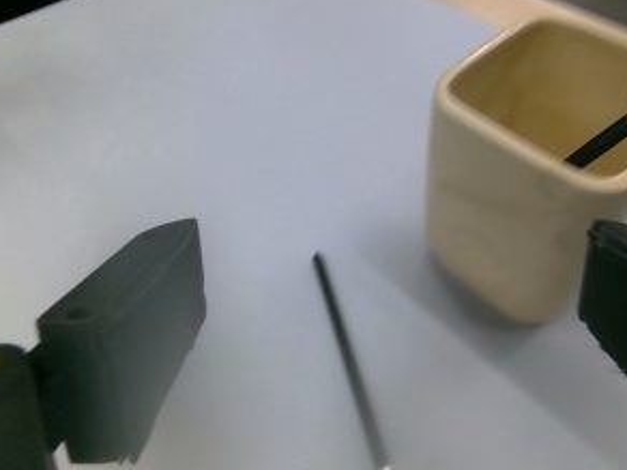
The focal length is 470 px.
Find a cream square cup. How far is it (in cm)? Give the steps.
Pixel: (559, 76)
Edge pixels: (452, 270), (619, 36)
Span in the image = √((619 - 452)² + (270 - 36)²) = 287 px
Actual span ≈ 12.7 cm
Depth = focal length × actual span / span in the image = 470 × 12.7 / 287 = 20.8 cm
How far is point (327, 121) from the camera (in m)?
0.334
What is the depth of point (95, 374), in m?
0.060
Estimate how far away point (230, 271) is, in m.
0.266
